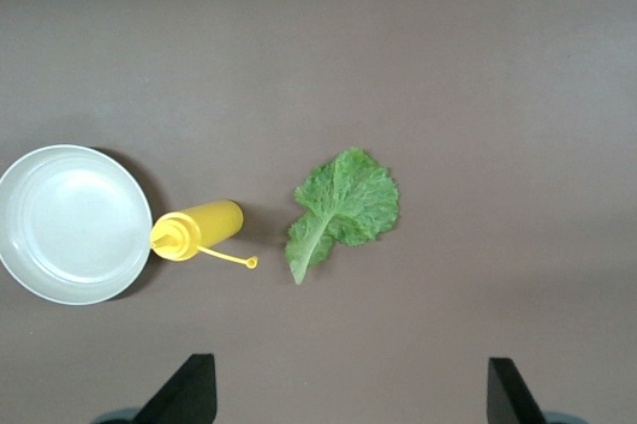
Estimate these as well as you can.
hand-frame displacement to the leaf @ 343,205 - 1.5 inches to the left, then 0.2 inches up, then 15.7 inches forward
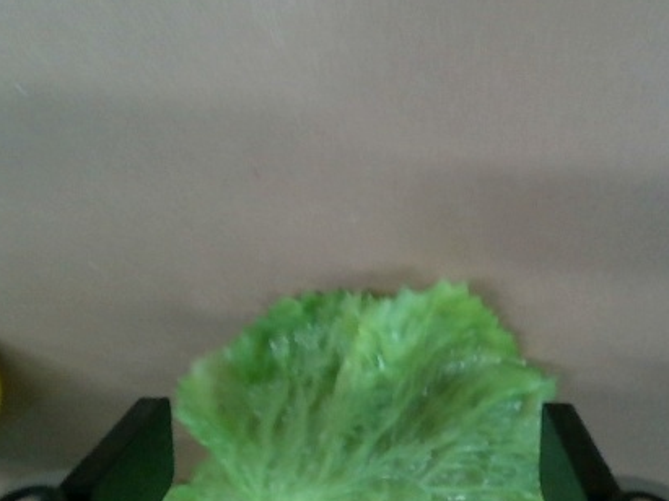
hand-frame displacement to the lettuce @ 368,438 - 0.0 inches to the right, then 0.9 inches down, then 1.2 inches forward
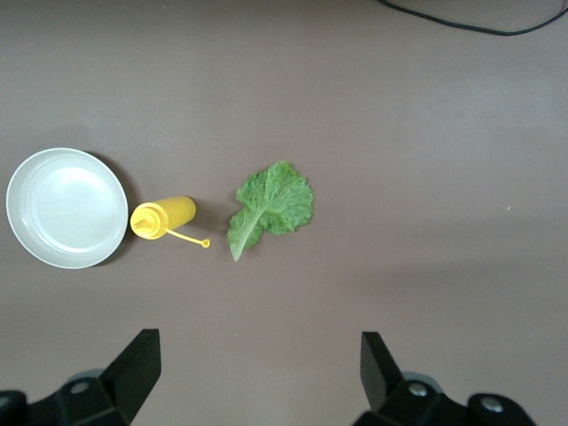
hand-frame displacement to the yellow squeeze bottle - 5.7 inches to the left, then 0.9 inches up, then 11.1 inches forward
